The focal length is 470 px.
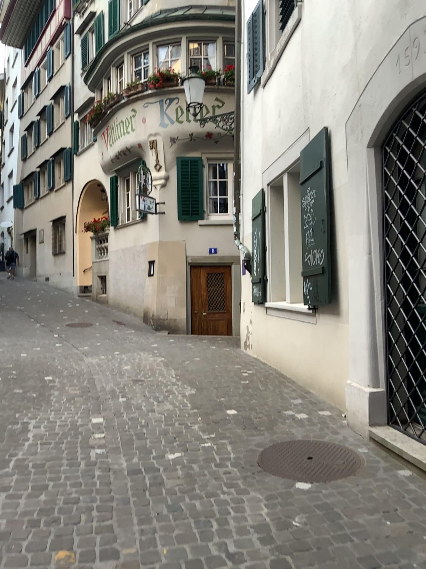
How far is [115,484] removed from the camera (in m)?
2.91

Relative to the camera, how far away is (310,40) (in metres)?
4.83

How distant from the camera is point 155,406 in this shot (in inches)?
178

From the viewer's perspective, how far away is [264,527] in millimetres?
2426

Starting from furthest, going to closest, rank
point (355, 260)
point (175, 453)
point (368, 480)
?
point (355, 260), point (175, 453), point (368, 480)

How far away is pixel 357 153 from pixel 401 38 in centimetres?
92

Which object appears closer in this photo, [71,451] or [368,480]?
[368,480]

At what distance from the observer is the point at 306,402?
4.58 m

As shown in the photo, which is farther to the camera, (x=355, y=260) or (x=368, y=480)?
(x=355, y=260)

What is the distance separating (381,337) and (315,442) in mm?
972

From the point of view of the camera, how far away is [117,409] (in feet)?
14.6

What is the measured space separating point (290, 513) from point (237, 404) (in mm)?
2014

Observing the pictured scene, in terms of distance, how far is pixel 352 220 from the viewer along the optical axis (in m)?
3.93

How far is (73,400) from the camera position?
4.70 m

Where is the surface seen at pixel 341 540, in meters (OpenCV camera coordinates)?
(0.63, 1.26, 2.28)

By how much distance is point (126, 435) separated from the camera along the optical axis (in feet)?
12.3

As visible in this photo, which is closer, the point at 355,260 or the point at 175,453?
the point at 175,453

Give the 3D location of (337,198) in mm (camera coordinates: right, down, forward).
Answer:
(1125, -722, 4238)

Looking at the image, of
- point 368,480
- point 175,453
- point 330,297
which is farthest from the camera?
point 330,297

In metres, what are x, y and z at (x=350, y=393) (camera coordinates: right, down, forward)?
(1.13, 0.94, 3.85)

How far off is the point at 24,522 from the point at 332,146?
3698 millimetres

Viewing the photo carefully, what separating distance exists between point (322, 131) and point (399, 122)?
4.10ft

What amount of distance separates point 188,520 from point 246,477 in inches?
24.5
